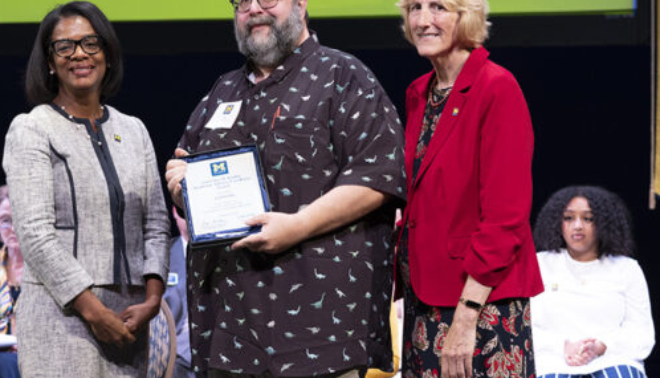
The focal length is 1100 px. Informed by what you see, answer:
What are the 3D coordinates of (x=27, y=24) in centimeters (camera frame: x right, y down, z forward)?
(-145, -79, 520)

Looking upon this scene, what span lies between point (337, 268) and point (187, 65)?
7356 millimetres

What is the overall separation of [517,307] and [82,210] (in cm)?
106

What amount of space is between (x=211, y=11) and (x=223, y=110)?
9.31 ft

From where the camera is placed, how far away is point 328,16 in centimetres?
517

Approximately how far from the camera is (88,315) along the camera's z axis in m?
2.59

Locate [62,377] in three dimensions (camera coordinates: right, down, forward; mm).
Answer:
(-646, 455, 2618)

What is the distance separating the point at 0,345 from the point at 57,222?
1.79 metres

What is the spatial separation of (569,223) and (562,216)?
6 centimetres

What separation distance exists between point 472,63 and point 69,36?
991mm

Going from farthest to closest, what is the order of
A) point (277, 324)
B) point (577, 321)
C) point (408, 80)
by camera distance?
point (408, 80) > point (577, 321) > point (277, 324)

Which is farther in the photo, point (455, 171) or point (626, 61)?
point (626, 61)

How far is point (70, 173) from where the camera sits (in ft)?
8.69

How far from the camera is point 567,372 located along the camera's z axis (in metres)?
4.38

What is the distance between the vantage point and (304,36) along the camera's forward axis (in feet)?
8.24

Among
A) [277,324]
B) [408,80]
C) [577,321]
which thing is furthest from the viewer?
[408,80]

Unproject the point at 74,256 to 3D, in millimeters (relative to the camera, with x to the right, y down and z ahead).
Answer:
(-617, 163, 2629)

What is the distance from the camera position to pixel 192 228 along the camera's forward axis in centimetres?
234

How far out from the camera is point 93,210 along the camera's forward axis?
2.66m

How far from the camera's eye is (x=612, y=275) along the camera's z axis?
4.56 metres

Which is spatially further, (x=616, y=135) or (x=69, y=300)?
(x=616, y=135)

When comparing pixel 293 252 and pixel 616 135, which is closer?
pixel 293 252

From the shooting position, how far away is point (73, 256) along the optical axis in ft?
8.61
